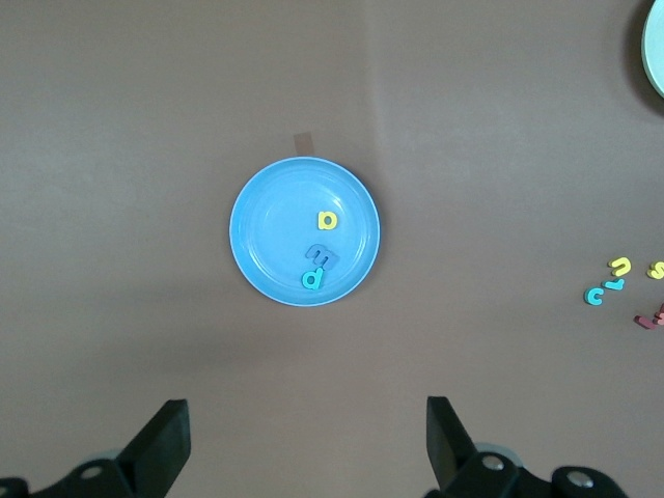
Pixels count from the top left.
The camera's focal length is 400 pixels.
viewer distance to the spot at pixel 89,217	54.5 cm
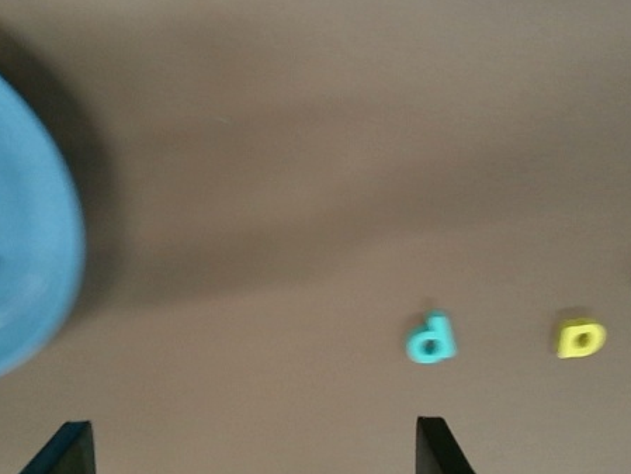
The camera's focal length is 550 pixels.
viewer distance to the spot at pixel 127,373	31.4 cm
